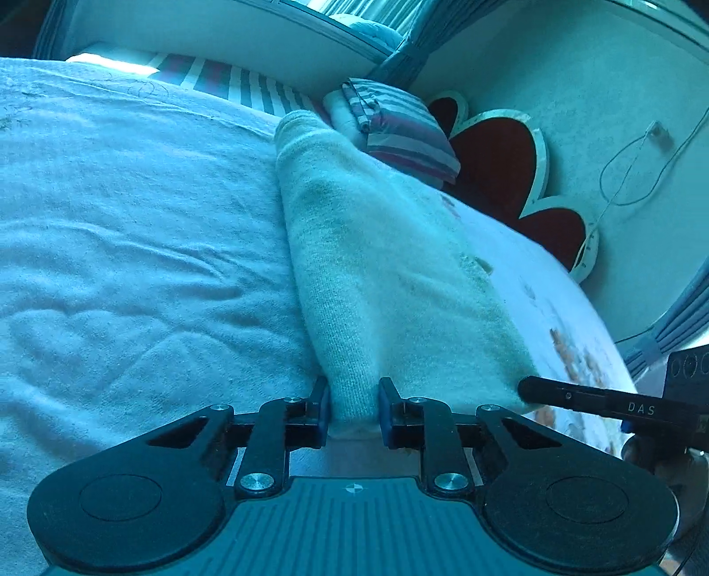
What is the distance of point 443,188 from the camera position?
1582 mm

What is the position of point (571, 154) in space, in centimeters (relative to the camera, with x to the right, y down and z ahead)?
(102.9, -71.8, 117.7)

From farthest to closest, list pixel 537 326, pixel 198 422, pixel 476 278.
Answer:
pixel 537 326 > pixel 476 278 > pixel 198 422

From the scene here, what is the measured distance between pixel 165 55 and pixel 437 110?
1.60m

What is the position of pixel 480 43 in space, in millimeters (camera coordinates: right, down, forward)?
(808, -1661, 1472)

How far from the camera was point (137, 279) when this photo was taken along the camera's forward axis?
14.4cm

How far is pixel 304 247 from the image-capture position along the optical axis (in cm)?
18.0

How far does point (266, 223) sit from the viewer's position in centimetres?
22.8

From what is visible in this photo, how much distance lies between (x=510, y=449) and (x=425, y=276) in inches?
5.93

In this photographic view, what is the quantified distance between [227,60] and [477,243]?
5.509 ft

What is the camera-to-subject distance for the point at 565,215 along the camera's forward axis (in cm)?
115.8

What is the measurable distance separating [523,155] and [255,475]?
1.69 meters

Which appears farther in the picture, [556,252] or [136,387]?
[556,252]

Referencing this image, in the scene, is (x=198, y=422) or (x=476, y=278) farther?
(x=476, y=278)

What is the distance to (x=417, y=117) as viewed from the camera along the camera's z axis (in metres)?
1.31

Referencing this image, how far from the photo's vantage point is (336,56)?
4.828 feet

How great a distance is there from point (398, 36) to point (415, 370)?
2461 millimetres

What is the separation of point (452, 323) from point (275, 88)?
5.652 feet

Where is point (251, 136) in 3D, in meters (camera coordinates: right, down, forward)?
(-0.101, -0.175, 0.296)

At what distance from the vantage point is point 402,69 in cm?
155.8

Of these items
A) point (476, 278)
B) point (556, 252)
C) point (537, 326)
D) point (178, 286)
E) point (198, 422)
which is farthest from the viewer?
point (556, 252)

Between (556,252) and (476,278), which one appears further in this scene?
(556,252)

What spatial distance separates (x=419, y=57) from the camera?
4.942ft
